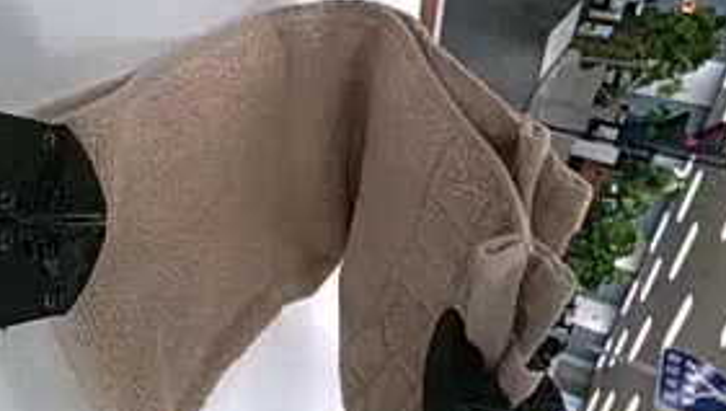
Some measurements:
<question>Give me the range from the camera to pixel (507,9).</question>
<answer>Somewhere near 14.3 feet.</answer>
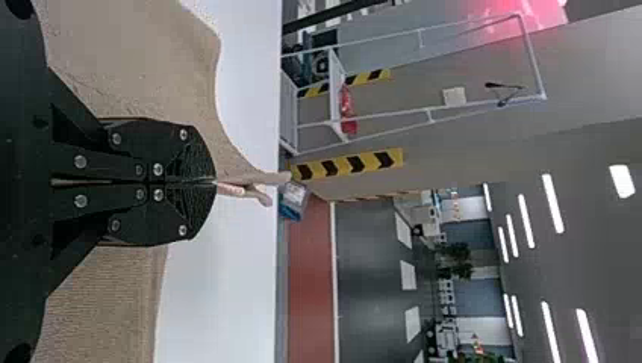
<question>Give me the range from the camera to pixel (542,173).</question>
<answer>Somewhere near 7.8 feet.</answer>
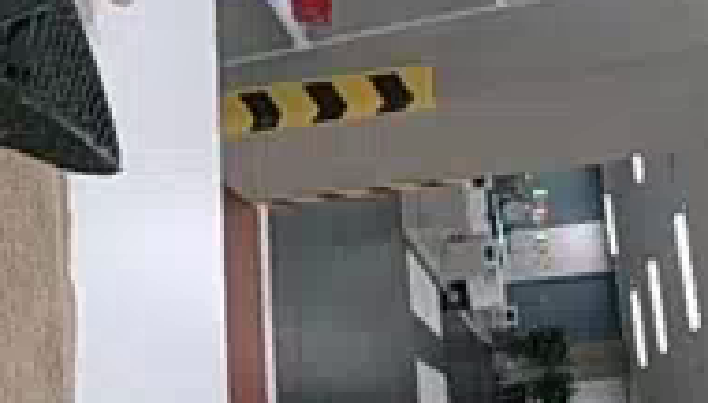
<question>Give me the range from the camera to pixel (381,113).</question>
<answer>Somewhere near 7.8 feet.</answer>
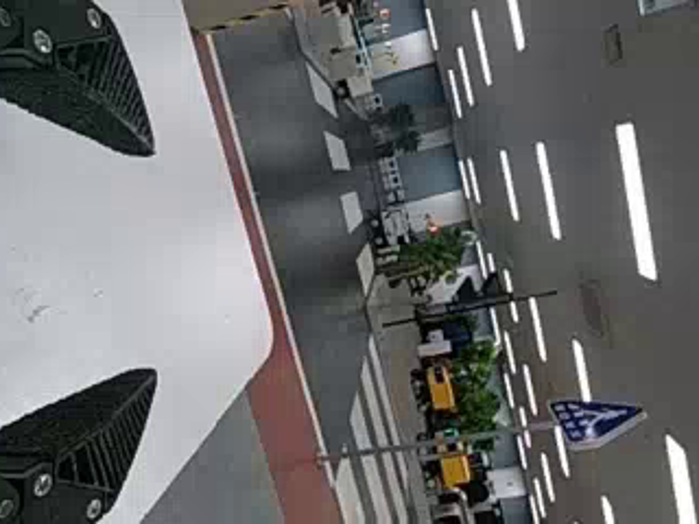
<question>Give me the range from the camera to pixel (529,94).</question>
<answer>Somewhere near 20.3 feet.</answer>
